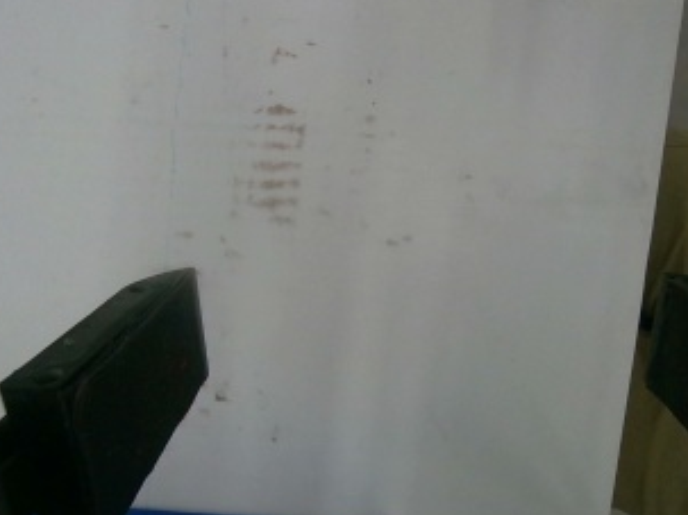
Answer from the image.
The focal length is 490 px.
<question>I'd like to know the distance between point (616,445) and point (480,17). (Unit: inches)</question>
<answer>Straight line: 11.1 inches.</answer>
<question>Order point (380,96) and point (173,336) by distance to the camera: which is closest?</question>
<answer>That's point (173,336).</answer>
<question>Compute the depth of point (616,445) in camera coordinates. (Unit: inches)</question>
<answer>The depth is 12.0 inches.</answer>
<question>Give the depth of point (423,418) relative to the camera. (Unit: inches)</question>
<answer>That's 12.1 inches.</answer>
<question>Tell me the distance between the camera and point (625,357). (Unit: inches)</question>
<answer>I'd say 11.9 inches.</answer>
